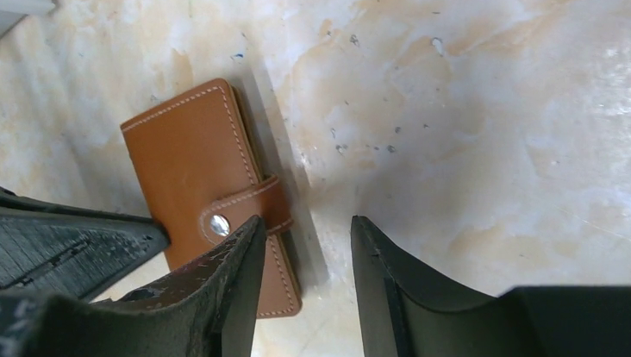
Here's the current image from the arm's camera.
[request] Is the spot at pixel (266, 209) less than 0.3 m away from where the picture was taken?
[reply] yep
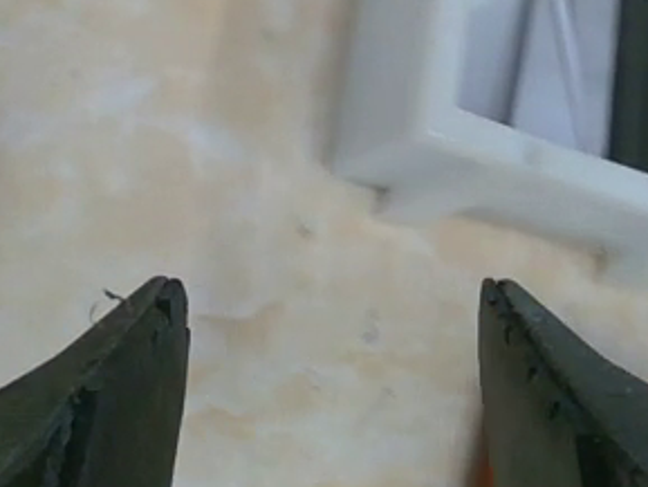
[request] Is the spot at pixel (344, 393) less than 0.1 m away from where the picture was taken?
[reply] nope
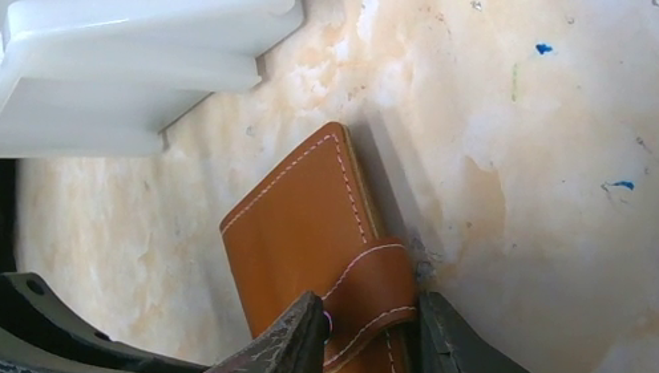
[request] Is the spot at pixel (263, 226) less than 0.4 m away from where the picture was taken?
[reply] yep
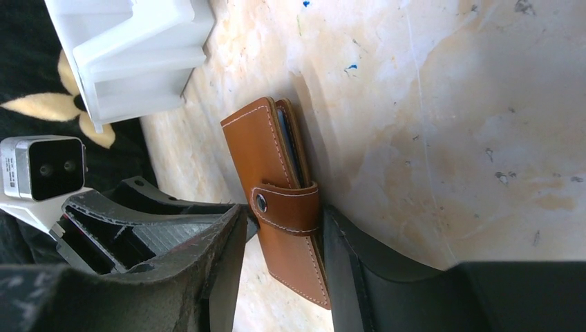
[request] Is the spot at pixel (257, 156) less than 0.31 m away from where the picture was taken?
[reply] yep
